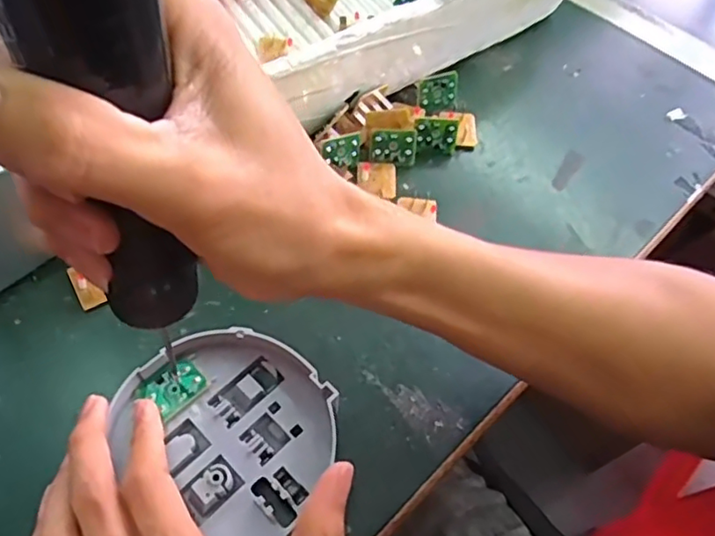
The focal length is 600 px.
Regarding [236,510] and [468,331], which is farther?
[236,510]

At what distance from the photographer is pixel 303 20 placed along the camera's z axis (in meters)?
0.434

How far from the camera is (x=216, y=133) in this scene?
15.7cm

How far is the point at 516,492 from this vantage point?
535 millimetres

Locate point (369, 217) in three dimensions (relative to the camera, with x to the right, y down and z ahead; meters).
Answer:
(0.004, -0.017, 0.197)

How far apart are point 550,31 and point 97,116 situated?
44.0 cm

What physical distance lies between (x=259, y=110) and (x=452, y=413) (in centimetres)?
20.2

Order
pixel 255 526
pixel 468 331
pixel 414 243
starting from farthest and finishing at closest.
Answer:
pixel 255 526 → pixel 468 331 → pixel 414 243

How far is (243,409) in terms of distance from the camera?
296 mm

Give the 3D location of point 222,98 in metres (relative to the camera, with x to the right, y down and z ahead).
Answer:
(-0.036, -0.045, 0.160)

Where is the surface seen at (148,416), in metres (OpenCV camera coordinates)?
(-0.096, 0.068, 0.272)

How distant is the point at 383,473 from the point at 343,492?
4.0cm

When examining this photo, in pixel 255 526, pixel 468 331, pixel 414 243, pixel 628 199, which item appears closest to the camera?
pixel 414 243

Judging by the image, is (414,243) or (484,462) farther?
(484,462)

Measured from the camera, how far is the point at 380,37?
36.2 centimetres

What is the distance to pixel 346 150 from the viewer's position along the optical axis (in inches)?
15.12

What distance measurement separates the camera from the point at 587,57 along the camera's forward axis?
46.6 centimetres

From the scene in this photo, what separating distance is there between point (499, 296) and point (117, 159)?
0.143 metres

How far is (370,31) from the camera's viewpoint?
351 millimetres

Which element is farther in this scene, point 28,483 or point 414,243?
point 28,483

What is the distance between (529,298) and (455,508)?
0.339 meters

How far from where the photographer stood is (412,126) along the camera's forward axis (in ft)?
1.300

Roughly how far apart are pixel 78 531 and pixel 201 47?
193 mm
